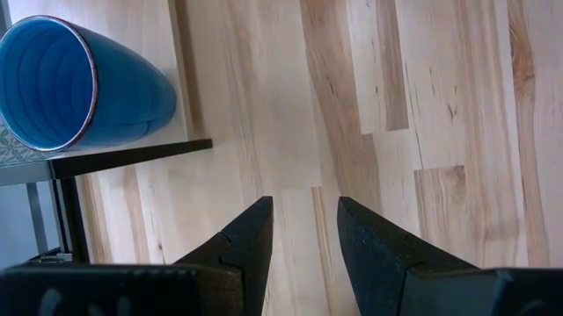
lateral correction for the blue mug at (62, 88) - left
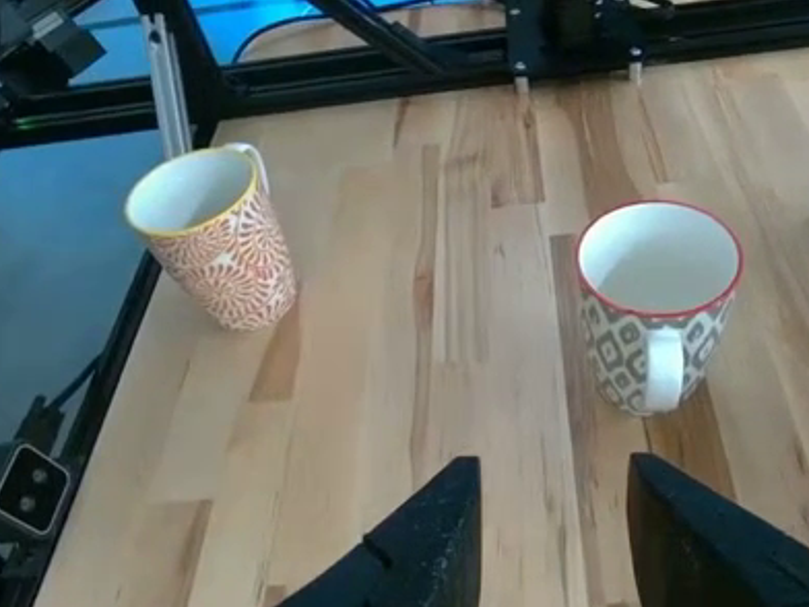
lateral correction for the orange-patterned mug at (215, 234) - left
